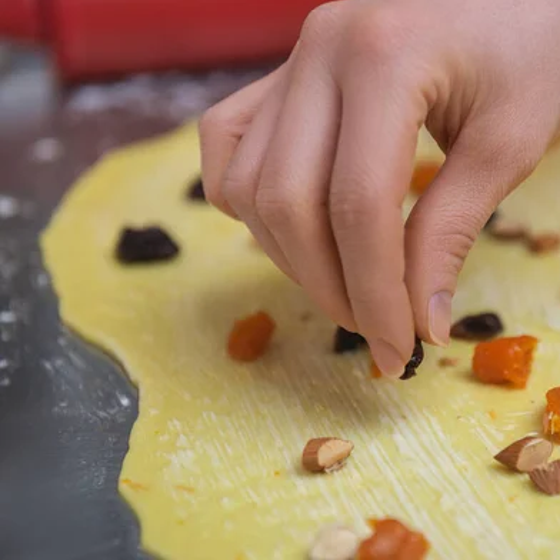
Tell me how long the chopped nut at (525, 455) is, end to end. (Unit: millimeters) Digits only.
14
